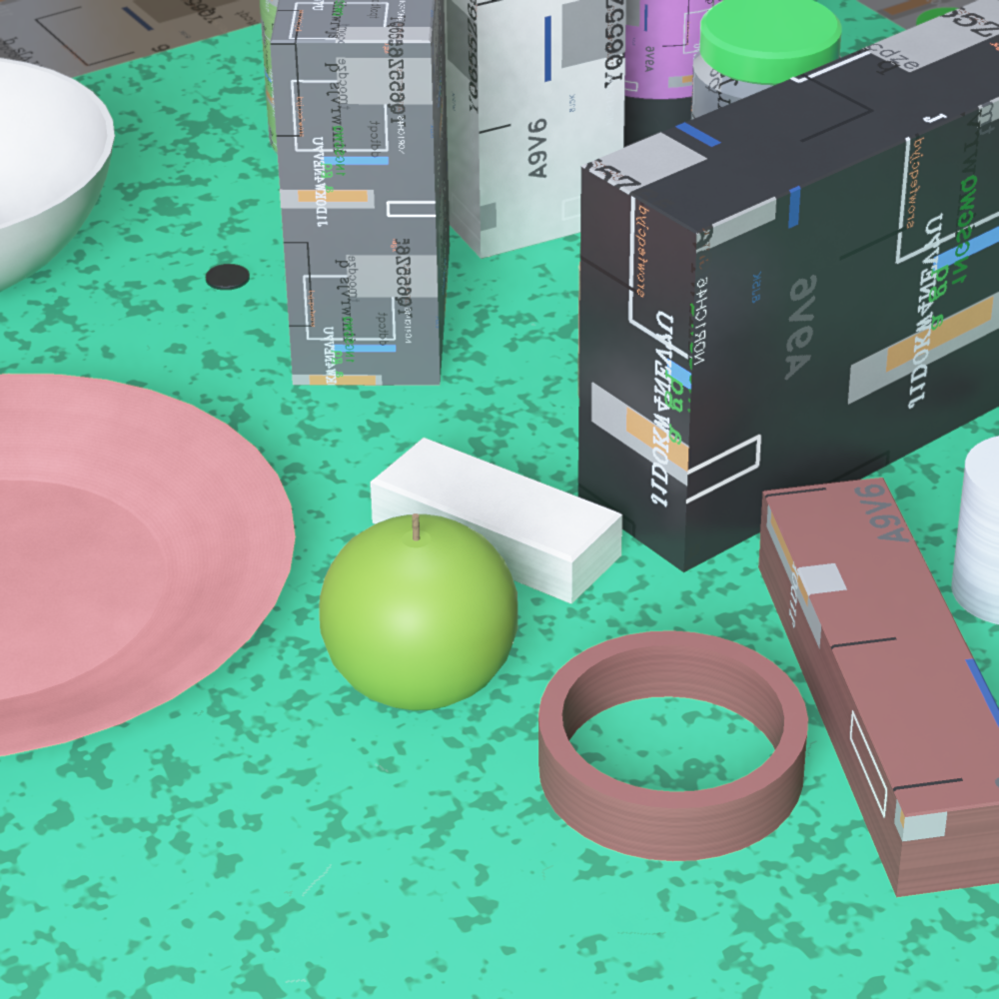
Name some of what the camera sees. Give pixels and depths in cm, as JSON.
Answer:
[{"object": "box", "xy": [363, 188], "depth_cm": 107.7}]

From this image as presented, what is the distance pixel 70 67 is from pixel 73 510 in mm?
2354

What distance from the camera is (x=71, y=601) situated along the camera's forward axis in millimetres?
1013

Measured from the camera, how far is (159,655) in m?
0.98

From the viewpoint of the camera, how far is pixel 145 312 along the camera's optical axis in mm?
1182

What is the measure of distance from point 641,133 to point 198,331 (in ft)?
0.78

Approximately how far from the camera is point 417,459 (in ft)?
3.46

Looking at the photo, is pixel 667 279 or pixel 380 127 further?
pixel 380 127

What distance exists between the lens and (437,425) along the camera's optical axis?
3.643ft

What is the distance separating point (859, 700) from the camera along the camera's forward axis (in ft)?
2.99

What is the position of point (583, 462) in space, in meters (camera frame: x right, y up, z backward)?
(0.033, 0.015, -1.054)

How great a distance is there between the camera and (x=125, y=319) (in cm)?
117.7

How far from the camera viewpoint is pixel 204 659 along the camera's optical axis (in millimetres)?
962

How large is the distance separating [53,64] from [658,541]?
8.000 ft

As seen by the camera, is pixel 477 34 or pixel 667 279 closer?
pixel 667 279

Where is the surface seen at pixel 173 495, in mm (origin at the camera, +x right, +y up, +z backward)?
(-127, 2, -1058)

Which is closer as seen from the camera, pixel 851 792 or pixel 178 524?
pixel 851 792

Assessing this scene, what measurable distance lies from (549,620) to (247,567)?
0.375ft
